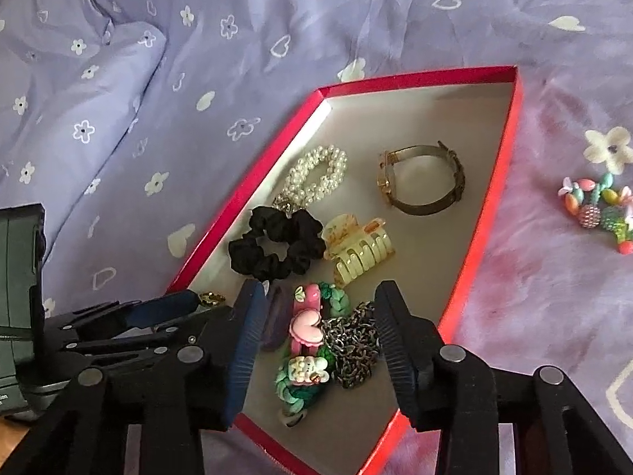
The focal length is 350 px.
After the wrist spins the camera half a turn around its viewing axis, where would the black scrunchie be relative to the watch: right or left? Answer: right
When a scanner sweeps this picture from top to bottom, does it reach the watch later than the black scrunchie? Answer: no
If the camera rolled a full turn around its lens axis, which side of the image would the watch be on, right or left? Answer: right
